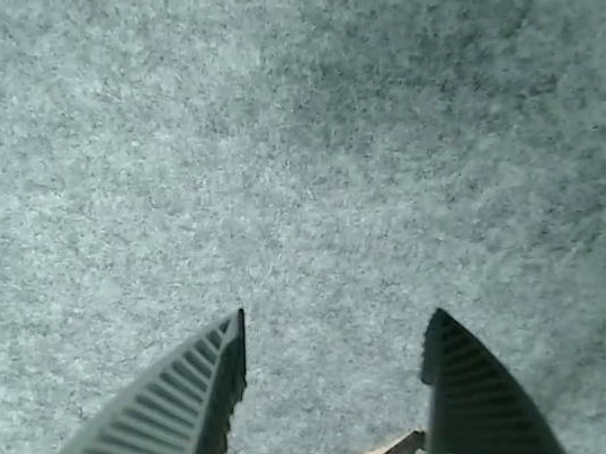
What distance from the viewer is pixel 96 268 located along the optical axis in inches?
7.82

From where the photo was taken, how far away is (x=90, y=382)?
0.220m

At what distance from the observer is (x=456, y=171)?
7.59 inches

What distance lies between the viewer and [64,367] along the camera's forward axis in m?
0.215

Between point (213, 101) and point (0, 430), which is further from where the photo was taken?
point (0, 430)

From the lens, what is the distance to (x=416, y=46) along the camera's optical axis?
17.5cm

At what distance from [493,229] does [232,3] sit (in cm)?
12.7

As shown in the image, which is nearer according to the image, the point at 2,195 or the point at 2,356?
the point at 2,195

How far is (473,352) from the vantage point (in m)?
0.109

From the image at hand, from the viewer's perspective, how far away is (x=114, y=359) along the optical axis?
0.708 ft

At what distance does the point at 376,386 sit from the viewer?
8.96 inches

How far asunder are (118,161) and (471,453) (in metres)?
0.150

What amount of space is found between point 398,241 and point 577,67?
8.7 centimetres

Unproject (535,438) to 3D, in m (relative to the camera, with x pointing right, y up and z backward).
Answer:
(0.038, -0.035, -0.084)

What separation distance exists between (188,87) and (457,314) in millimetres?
141

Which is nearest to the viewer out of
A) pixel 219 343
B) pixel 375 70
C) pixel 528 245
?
pixel 219 343

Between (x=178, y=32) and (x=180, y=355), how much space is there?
110 mm

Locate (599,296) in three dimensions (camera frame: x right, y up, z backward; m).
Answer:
(0.126, -0.030, -0.220)

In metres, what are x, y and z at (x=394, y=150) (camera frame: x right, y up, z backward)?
(0.034, 0.028, -0.188)

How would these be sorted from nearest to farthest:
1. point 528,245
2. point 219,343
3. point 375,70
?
point 219,343, point 375,70, point 528,245

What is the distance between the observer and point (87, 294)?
20.3cm

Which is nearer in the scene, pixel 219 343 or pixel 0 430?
pixel 219 343

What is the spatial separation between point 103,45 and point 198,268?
0.087 m
